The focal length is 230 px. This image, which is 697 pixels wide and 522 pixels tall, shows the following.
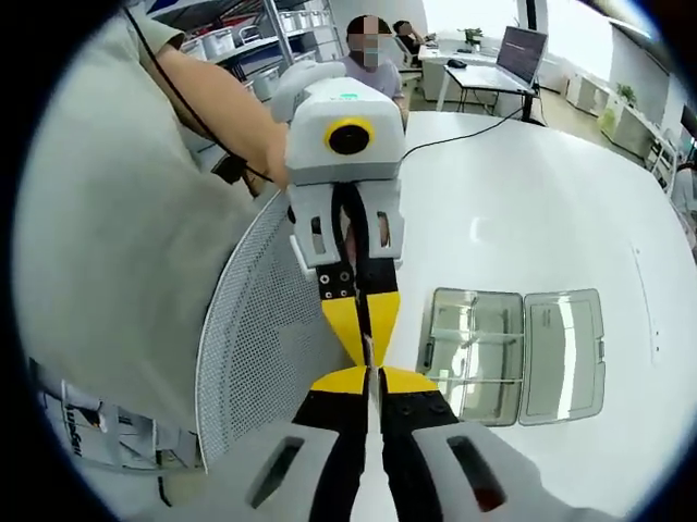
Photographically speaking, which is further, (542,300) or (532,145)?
(532,145)

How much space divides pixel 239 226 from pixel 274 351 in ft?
0.506

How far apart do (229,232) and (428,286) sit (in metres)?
0.272

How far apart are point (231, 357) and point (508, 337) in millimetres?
315

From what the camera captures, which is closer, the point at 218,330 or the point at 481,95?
the point at 218,330

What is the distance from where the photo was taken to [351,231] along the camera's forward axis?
0.550 feet

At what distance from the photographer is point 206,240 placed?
0.195 meters

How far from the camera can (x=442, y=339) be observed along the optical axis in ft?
0.912

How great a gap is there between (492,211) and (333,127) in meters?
0.360

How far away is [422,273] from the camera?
0.334m

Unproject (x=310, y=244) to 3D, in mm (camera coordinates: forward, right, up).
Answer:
(140, -35, 13)

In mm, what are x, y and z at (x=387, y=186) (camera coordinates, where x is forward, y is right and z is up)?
(158, 15, 56)

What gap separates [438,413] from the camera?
0.063m

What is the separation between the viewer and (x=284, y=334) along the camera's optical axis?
254 millimetres

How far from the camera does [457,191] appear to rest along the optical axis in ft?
1.323

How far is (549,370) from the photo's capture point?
0.610ft

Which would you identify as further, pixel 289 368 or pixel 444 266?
pixel 444 266

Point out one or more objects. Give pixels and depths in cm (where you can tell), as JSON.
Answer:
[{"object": "divider", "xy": [374, 385]}, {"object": "table", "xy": [523, 218], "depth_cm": 34.5}, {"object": "box lid", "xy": [561, 353]}, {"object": "laptop", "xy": [517, 49]}, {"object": "person", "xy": [370, 54]}]
